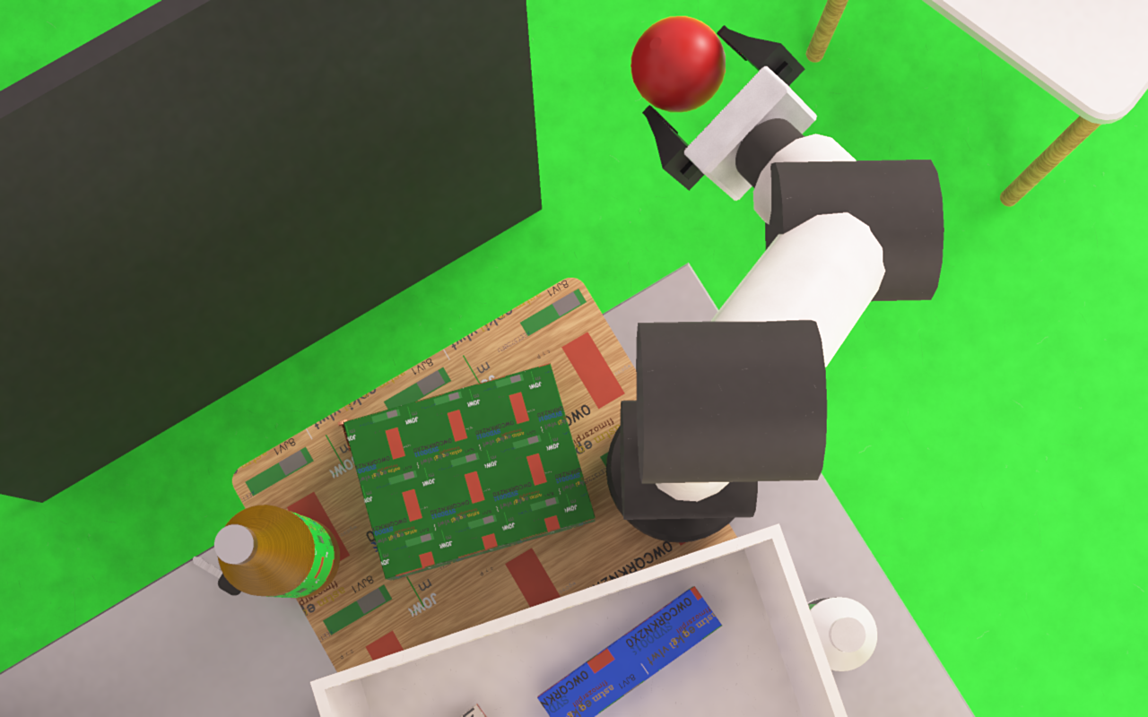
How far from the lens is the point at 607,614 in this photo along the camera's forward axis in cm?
151.2

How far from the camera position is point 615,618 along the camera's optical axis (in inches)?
59.49

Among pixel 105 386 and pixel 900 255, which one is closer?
pixel 900 255

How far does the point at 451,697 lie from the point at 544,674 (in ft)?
0.29

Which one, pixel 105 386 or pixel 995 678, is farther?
pixel 995 678

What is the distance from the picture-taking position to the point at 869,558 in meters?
1.52

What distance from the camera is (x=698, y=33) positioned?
1.30 meters

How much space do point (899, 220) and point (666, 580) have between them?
0.51 meters

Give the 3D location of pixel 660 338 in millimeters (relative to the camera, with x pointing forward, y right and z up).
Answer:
(1016, 55, 13)

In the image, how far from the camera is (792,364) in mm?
1002

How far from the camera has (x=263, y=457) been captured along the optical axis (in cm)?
153.8

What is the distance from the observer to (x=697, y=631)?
147.4 centimetres

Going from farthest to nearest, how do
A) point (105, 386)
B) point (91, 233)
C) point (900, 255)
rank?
point (105, 386) → point (91, 233) → point (900, 255)

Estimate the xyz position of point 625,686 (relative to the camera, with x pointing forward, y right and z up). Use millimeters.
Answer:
(1466, 47, -300)

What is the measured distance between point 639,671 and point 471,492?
0.737ft

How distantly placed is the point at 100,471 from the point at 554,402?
3.922 feet

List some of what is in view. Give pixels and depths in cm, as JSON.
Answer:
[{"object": "box", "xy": [469, 472], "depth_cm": 147.5}]

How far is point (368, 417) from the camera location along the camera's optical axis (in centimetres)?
148.3
